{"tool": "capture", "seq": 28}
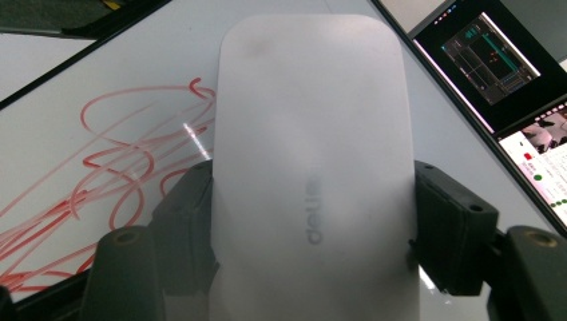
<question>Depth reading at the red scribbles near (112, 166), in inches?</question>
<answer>Around 4.6 in</answer>
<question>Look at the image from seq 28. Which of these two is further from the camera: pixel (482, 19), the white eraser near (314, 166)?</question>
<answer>Pixel (482, 19)</answer>
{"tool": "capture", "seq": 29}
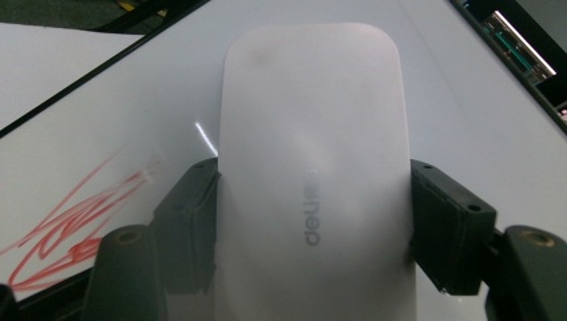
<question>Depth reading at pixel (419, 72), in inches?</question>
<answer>Around 5.0 in</answer>
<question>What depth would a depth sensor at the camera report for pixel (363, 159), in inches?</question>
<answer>Around 3.4 in</answer>
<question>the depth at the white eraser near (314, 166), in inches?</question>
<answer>Around 3.4 in</answer>
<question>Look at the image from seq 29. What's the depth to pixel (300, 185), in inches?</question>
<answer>Around 3.4 in</answer>
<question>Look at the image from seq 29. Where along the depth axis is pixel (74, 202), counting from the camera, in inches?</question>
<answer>Around 4.8 in</answer>
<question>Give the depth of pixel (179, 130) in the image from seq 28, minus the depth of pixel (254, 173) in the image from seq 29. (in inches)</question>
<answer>1.2 in</answer>
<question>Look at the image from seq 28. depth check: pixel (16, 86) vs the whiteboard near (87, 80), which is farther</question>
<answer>Pixel (16, 86)</answer>
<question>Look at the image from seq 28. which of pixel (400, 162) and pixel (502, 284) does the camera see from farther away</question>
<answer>Pixel (400, 162)</answer>
